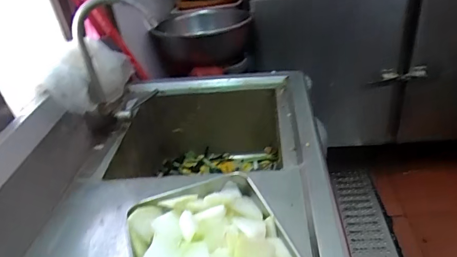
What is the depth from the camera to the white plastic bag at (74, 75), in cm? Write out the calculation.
Opposite edges: (52, 57), (119, 98)
Real size across the view ≈ 16.3 cm
Apparent size = sqrt((119 - 52)^2 + (98 - 57)^2) = 79 px
Focal length ≈ 360 px
Distance from the camera = focal length * real size / apparent size = 360 * 16.3 / 79 = 74.3 cm
